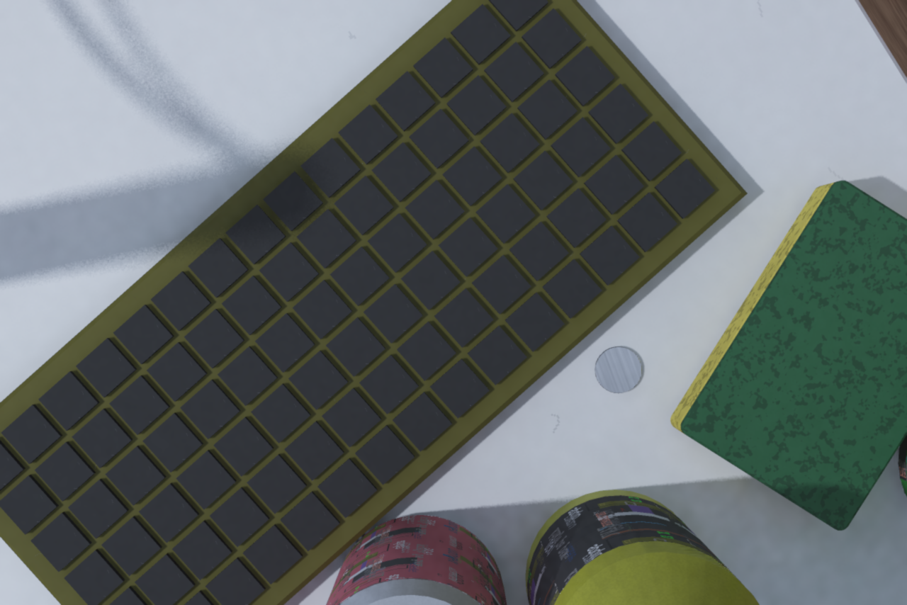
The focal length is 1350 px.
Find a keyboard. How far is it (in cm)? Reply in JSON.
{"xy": [353, 314], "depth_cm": 51.2}
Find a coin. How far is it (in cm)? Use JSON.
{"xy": [618, 370], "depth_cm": 52.4}
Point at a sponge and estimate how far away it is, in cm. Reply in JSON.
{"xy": [814, 360], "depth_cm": 49.6}
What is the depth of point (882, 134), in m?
0.525
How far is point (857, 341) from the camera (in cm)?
49.6
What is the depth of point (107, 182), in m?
0.526
